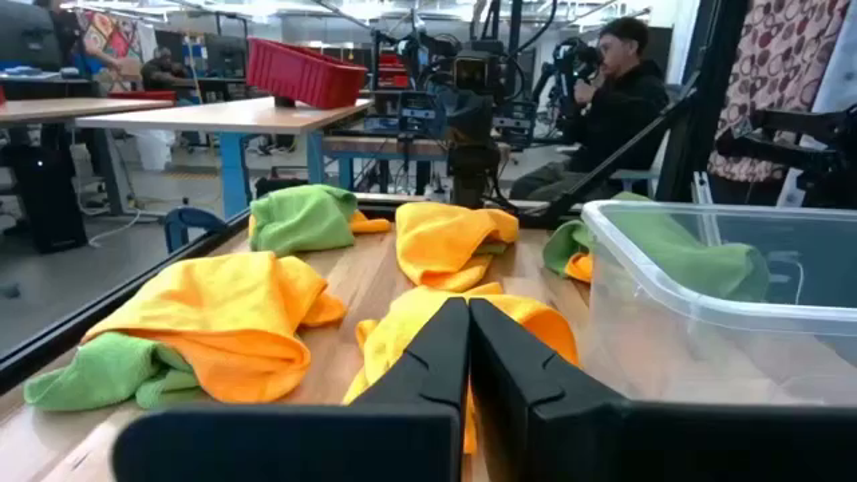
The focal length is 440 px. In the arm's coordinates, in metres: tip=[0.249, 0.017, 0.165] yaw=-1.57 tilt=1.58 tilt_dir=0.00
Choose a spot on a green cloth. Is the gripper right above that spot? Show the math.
Green cloth: pixel (123, 367)
Where the gripper would land: below the image
Gap right in the image ≈ -0.242 m
Gap up in the image ≈ 0.176 m
Image right, in the arm's axes = (cos(yaw), sin(yaw)) = (cos(-1.57), sin(-1.57)) = (0.001, -1.000)
Image up, in the arm's axes = (-sin(yaw), cos(yaw)) = (1.000, 0.001)
Move = gap right · image right + gap up · image up = -0.242 · (0.001, -1.000) + 0.176 · (1.000, 0.001) = (0.176, 0.242) m
Target = tip + move = (0.249, 0.017) + (0.176, 0.242) = (0.425, 0.259) m
Length of the move = √(0.176² + 0.242²) = 0.299 m
Lined up (within 0.02 m)? 0.299 ≥ 0.02, so no
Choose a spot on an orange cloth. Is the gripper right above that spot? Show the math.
Orange cloth: pixel (221, 307)
Where the gripper would land: below the image
Gap right in the image ≈ -0.205 m
Gap up in the image ≈ 0.260 m
Image right, in the arm's axes = (cos(yaw), sin(yaw)) = (cos(-1.57), sin(-1.57)) = (0.001, -1.000)
Image up, in the arm's axes = (-sin(yaw), cos(yaw)) = (1.000, 0.001)
Move = gap right · image right + gap up · image up = -0.205 · (0.001, -1.000) + 0.260 · (1.000, 0.001) = (0.260, 0.205) m
Target = tip + move = (0.249, 0.017) + (0.260, 0.205) = (0.509, 0.222) m
Length of the move = √(0.260² + 0.205²) = 0.331 m
Lined up (within 0.02 m)? 0.331 ≥ 0.02, so no
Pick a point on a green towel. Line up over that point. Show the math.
Green towel: pixel (721, 272)
Where the gripper would land: below the image
Gap right in the image ≈ 0.226 m
Gap up in the image ≈ 0.229 m
Image right, in the arm's axes = (cos(yaw), sin(yaw)) = (cos(-1.57), sin(-1.57)) = (0.001, -1.000)
Image up, in the arm's axes = (-sin(yaw), cos(yaw)) = (1.000, 0.001)
Move = gap right · image right + gap up · image up = 0.226 · (0.001, -1.000) + 0.229 · (1.000, 0.001) = (0.229, -0.226) m
Target = tip + move = (0.249, 0.017) + (0.229, -0.226) = (0.478, -0.209) m
Length of the move = √(0.229² + (-0.226)²) = 0.322 m
Lined up to begin with (within 0.02 m)? 0.322 ≥ 0.02, so no
